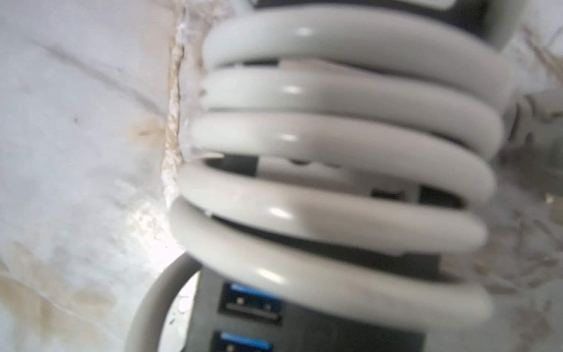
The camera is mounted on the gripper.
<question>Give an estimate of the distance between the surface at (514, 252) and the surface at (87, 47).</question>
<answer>It comes to 19.1 cm.</answer>
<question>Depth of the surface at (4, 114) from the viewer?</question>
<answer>10.4 cm.</answer>
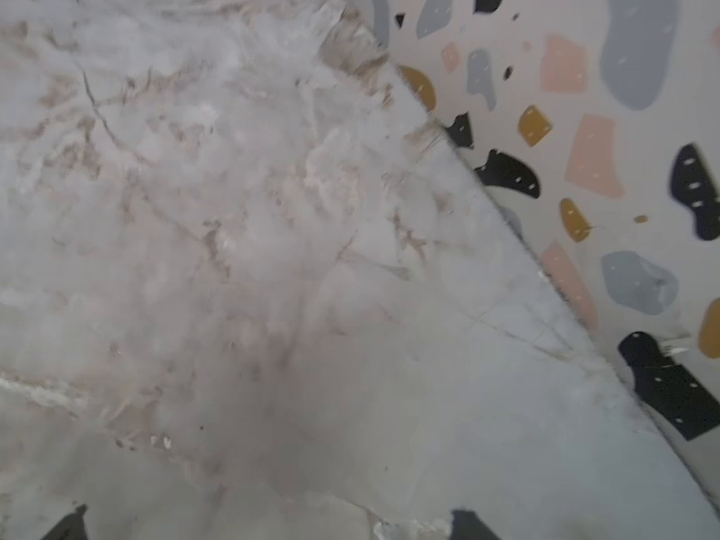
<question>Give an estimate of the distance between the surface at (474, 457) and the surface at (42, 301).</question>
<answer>It comes to 20.9 cm.</answer>
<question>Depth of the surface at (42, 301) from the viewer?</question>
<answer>17.3 cm.</answer>
